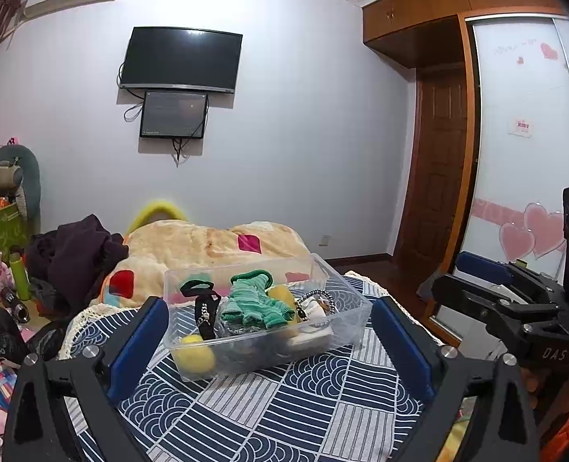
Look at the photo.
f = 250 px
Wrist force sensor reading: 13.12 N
Q: Which is the far one, the spot at pixel (454, 343) or the spot located at (203, 311)?
A: The spot at pixel (454, 343).
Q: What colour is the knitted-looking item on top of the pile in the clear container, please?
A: It is green.
Q: Camera-to-spot at pixel (443, 132) range?
A: 180.3 cm.
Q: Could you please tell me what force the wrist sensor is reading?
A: The wrist force sensor is reading 13.12 N.
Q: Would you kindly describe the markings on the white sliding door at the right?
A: It has pink heart shapes on it.
Q: depth of the blue-and-white patterned cloth located at (270, 412)
A: 22.2 cm.
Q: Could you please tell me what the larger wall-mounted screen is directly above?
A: A smaller wall-mounted screen
Q: What's the camera depth reading for the beige blanket located at (205, 246)?
A: 81.7 cm.
